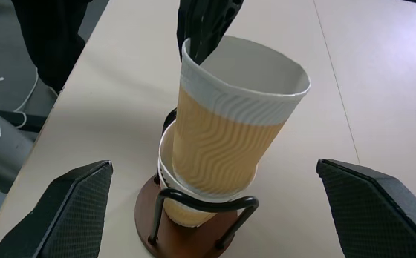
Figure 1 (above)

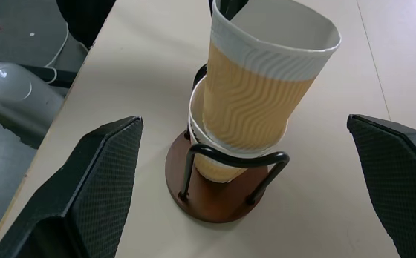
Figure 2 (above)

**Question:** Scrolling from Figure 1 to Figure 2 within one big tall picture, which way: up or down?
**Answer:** down

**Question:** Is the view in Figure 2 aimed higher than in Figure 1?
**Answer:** no

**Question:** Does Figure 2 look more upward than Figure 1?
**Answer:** no

